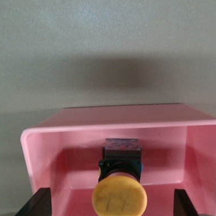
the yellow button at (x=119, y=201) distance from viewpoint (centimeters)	15
